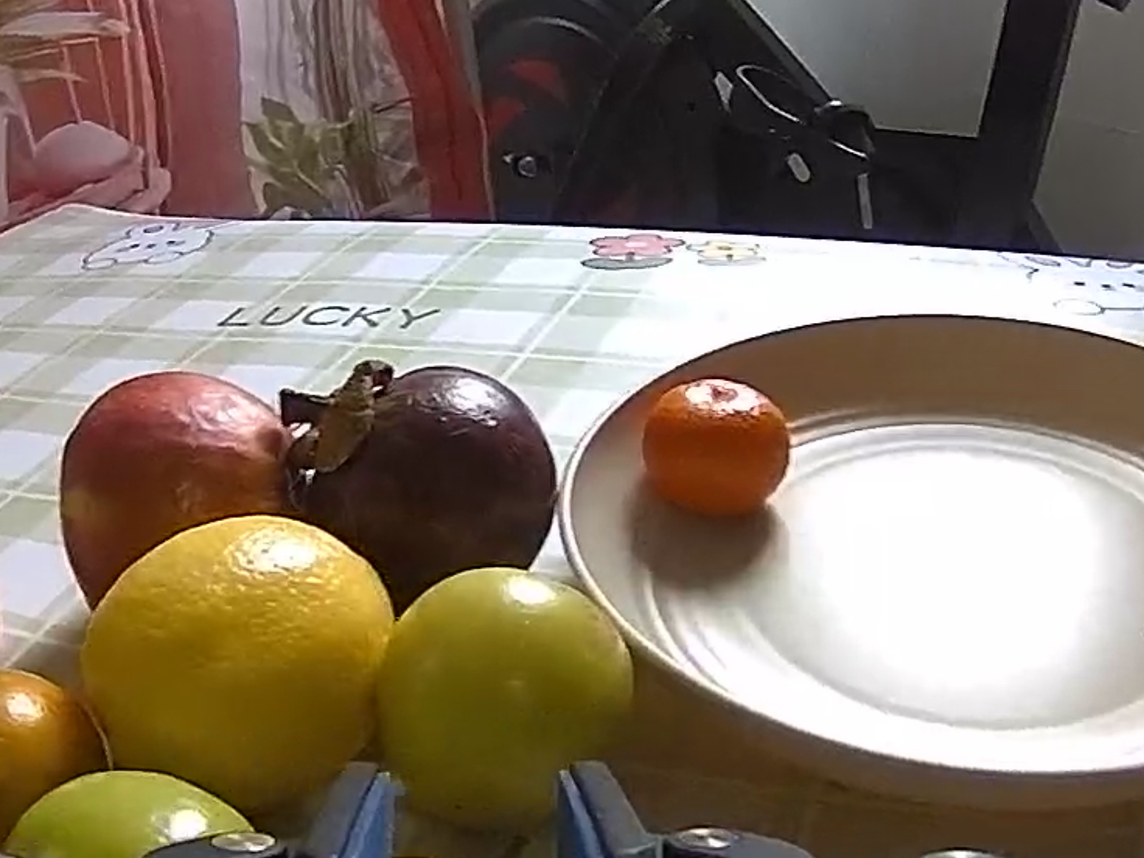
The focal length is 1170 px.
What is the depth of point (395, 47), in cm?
118.5
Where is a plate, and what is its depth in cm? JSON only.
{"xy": [1039, 568], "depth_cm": 25.2}
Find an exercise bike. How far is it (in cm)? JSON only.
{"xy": [642, 90], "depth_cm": 120.1}
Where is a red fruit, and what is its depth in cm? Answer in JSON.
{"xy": [176, 449], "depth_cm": 25.2}
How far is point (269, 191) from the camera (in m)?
1.033
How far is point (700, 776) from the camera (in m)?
0.220
